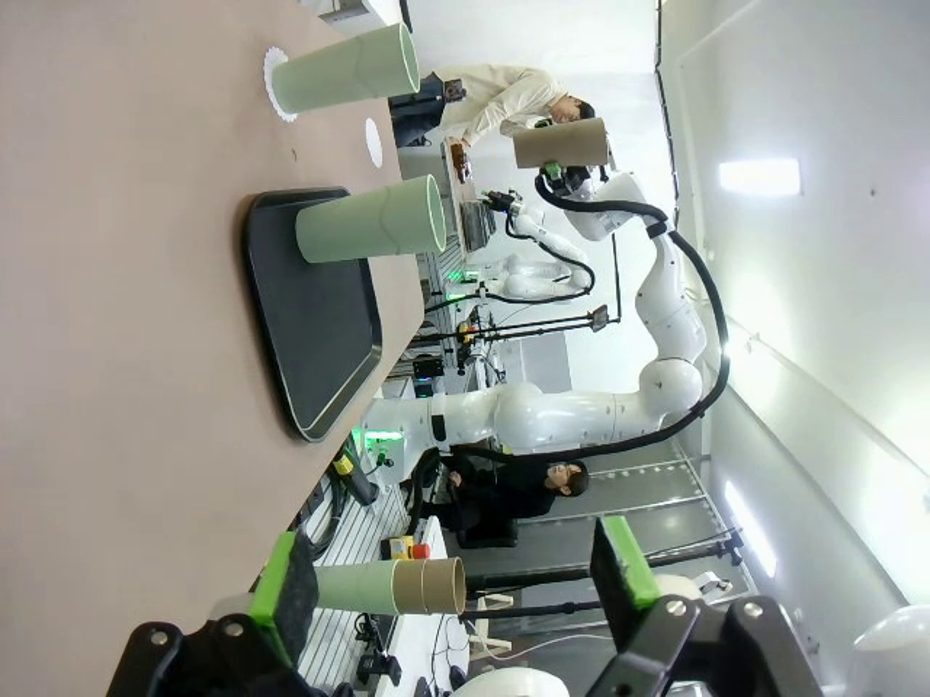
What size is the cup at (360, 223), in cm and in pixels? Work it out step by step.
Real size ≈ 16.9 cm
Opposite edges: (297, 231), (443, 213)
Apparent size = √((443 − 297)² + (231 − 213)²) = 147 px
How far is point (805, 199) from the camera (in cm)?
236.2
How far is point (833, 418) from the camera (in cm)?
236.7
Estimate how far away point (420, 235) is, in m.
0.544
